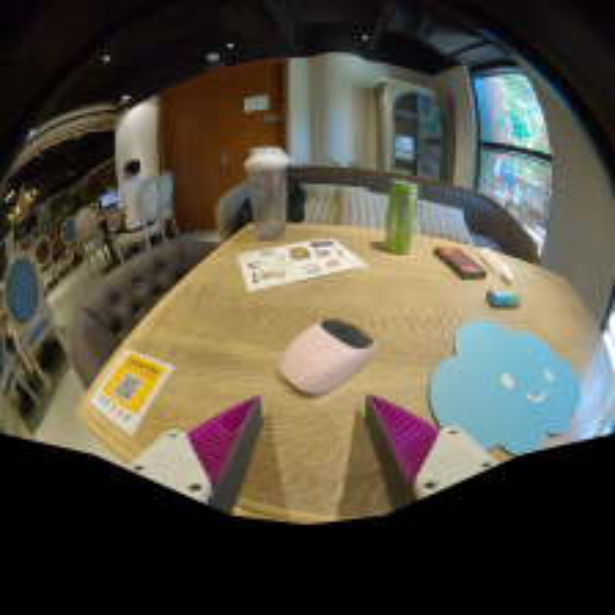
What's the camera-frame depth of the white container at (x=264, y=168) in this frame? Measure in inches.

17.0 inches

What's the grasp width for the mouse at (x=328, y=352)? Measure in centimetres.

5.9 centimetres

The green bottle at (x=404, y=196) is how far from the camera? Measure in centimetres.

40.2 centimetres

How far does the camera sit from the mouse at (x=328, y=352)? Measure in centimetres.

22.1 centimetres

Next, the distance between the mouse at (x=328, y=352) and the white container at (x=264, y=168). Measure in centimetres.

40.4 centimetres

